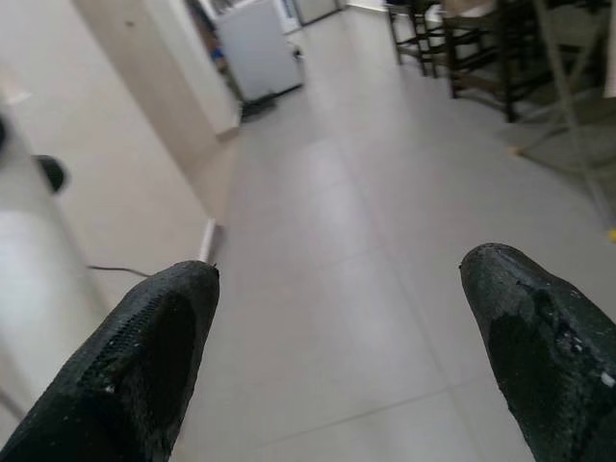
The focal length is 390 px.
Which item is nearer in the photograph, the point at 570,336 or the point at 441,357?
the point at 570,336

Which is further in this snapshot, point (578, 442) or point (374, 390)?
point (374, 390)

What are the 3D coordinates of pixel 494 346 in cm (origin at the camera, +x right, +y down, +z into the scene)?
(3.9, 2.5, 8.3)

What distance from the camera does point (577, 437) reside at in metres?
0.06

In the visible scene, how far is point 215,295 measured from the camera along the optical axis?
0.10 m

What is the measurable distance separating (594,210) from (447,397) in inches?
25.23

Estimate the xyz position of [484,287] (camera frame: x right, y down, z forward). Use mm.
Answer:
(39, 13, 88)

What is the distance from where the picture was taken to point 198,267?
9.3 cm

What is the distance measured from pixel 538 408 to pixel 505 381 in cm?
1.1

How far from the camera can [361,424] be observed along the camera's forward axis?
868 millimetres

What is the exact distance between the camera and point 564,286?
0.235ft

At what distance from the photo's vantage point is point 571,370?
61 millimetres

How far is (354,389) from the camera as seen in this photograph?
92.4cm

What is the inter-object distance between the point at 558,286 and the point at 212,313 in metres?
0.07

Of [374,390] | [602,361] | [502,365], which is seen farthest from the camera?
[374,390]

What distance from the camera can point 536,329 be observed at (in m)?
0.07

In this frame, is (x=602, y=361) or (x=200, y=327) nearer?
(x=602, y=361)

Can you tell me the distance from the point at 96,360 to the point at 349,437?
3.002ft

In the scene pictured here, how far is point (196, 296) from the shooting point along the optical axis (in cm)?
8.4

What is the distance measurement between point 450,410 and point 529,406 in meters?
0.88

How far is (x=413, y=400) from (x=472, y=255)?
87.7 cm

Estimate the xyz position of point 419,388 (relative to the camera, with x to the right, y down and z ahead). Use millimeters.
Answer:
(246, 357, 882)

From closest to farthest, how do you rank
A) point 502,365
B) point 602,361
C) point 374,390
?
point 602,361
point 502,365
point 374,390
